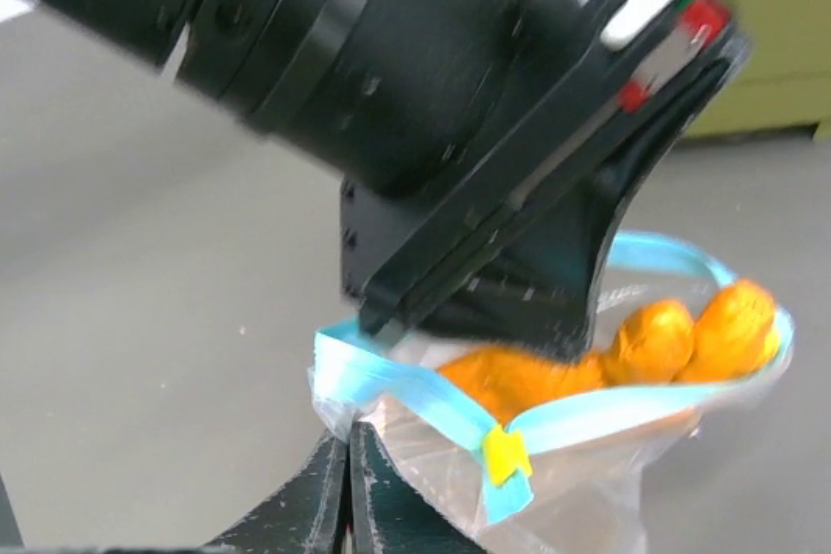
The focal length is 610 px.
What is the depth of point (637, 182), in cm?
14.1
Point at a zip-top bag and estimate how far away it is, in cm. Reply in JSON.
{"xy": [573, 497], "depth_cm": 28.3}
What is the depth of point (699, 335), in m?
0.202
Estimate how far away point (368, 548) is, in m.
0.081
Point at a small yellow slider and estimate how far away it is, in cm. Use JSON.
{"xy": [506, 458], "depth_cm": 17.5}
